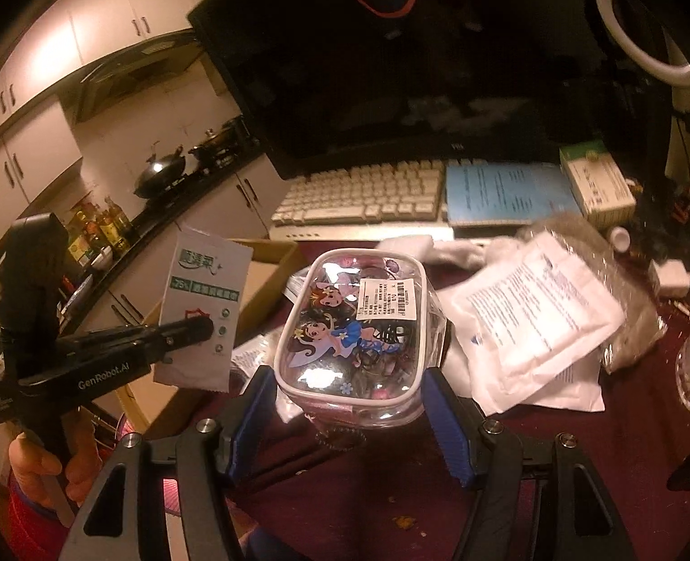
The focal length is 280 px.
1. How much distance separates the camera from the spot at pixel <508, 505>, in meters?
Close to 0.038 meters.
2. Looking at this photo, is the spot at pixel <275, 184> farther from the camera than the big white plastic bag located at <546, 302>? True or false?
True
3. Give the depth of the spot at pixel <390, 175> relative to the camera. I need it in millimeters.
It's roughly 416 millimeters from the lens.
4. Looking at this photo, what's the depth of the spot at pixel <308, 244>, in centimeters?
Depth: 42.3 centimeters.
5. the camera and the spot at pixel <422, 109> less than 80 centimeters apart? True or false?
True
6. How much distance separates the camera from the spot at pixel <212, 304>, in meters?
It's about 0.188 meters away.
